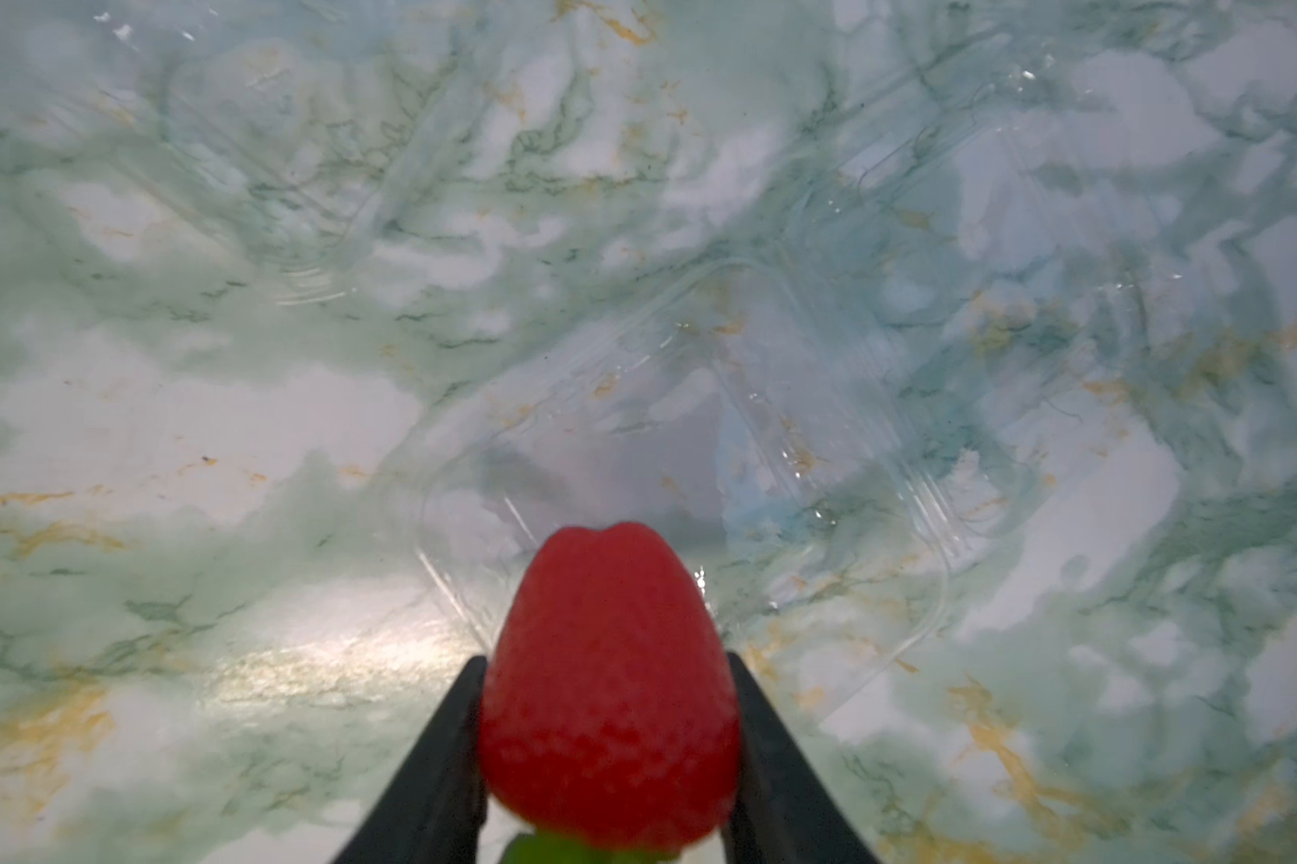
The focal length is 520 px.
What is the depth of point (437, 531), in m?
0.145
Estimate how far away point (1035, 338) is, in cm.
16.4
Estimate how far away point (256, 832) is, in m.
0.141
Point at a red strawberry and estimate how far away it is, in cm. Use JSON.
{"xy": [612, 706], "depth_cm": 7.1}
